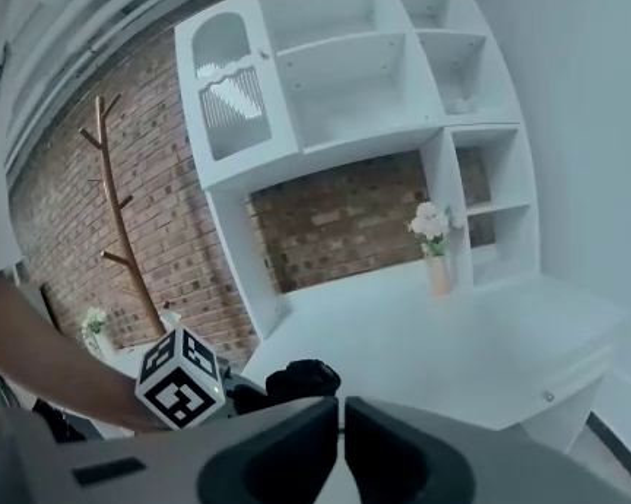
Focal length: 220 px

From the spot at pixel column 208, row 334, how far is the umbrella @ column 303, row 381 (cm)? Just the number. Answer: 103.5
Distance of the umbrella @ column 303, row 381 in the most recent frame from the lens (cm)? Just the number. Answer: 24.3
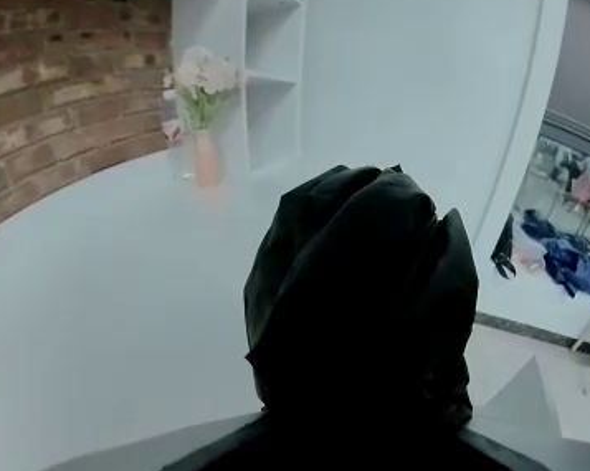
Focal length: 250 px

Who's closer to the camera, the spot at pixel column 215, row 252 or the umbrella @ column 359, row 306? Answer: umbrella @ column 359, row 306
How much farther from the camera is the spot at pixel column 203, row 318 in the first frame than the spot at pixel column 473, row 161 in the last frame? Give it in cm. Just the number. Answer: 19.6
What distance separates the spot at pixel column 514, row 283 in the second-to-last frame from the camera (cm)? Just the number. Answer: 54.8
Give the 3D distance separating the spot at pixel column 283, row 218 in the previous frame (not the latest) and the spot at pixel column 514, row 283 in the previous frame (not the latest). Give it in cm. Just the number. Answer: 88.9
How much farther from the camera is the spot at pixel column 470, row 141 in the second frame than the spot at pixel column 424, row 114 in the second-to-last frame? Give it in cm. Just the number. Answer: 24.0
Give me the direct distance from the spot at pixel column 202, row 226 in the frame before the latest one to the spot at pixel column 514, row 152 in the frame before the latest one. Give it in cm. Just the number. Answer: 124.9
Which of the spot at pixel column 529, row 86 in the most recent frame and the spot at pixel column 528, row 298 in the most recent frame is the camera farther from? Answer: spot at pixel column 528, row 298 in the most recent frame
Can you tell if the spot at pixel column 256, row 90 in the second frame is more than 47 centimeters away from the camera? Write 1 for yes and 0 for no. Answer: 1
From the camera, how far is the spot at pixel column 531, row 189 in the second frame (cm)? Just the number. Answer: 117.8
